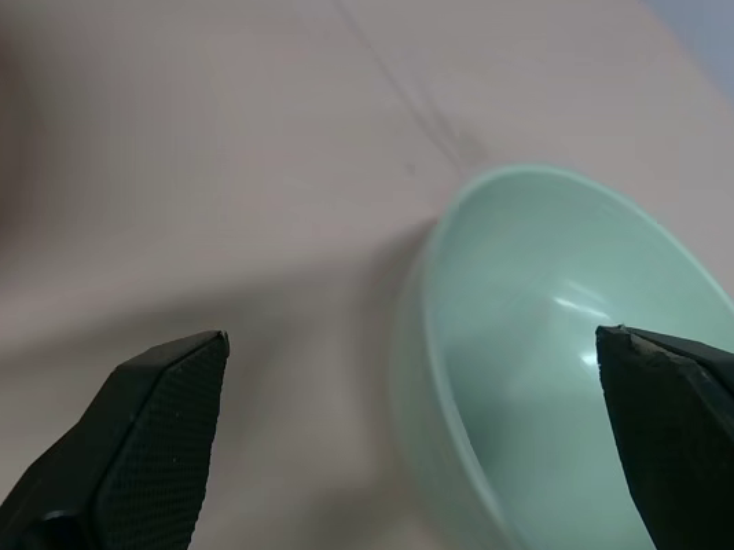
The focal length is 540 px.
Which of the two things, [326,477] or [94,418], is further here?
[326,477]

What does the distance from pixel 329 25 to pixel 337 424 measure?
0.620ft

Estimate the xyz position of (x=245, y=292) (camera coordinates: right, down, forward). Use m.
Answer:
(-0.037, 0.005, 0.165)

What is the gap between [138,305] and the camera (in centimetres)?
14.8

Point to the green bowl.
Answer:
[577,371]

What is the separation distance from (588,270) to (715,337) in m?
0.054

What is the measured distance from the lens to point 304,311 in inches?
6.73

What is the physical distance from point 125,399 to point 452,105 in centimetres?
24.1

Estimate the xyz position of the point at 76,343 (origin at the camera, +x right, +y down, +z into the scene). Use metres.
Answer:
(-0.074, 0.017, 0.136)

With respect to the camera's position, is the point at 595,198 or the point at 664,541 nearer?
the point at 664,541

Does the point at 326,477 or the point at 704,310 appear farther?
the point at 704,310

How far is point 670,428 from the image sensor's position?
0.075 m

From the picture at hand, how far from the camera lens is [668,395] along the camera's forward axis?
7.6 centimetres

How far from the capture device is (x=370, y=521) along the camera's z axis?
0.475 ft

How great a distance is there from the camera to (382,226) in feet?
0.670

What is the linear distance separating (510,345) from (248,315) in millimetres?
96

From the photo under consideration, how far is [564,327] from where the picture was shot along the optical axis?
0.214m

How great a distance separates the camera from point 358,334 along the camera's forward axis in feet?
0.575
